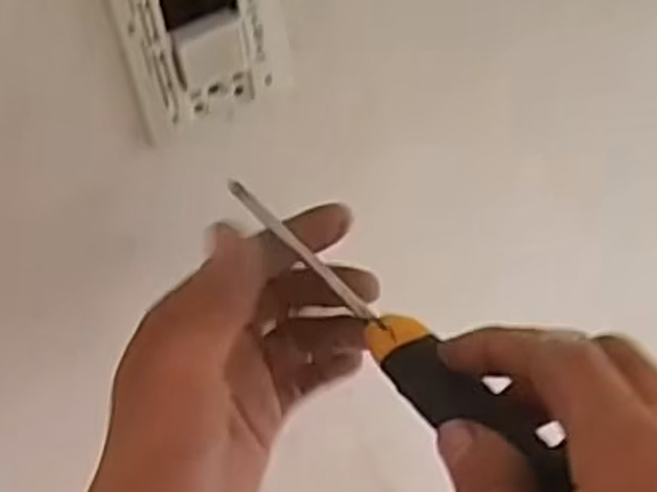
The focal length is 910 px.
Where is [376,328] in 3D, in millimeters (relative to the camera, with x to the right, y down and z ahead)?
(16, 29, 318)

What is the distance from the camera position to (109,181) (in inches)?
16.10

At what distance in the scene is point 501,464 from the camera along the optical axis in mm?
261

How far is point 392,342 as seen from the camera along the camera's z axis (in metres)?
0.311

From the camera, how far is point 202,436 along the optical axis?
1.055 ft

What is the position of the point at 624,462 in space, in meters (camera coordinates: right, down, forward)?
(0.073, 0.054, 0.229)

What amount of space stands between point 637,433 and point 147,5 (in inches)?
9.53

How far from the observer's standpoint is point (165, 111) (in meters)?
0.393

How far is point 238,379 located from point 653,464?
0.190 m

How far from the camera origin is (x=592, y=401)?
0.239 meters

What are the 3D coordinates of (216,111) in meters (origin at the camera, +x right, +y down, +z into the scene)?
(-0.050, -0.059, 0.408)

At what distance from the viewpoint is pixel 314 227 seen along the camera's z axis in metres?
0.366

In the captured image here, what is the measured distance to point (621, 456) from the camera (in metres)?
0.230

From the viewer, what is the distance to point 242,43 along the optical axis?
392mm

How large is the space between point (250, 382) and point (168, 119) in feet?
0.388
